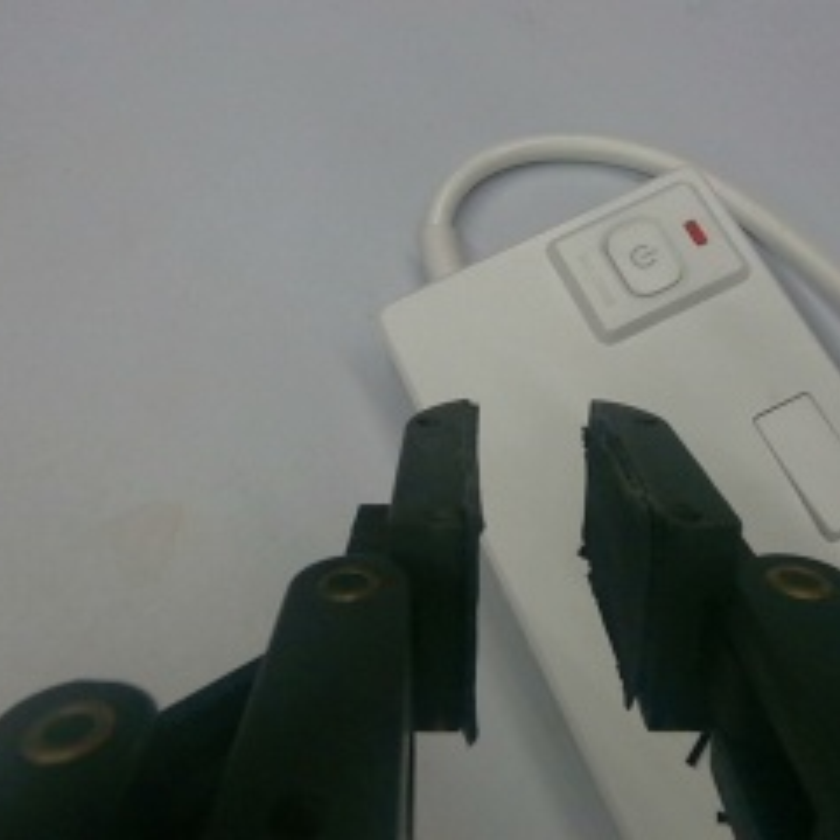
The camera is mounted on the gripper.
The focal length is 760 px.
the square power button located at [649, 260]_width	3.7 centimetres
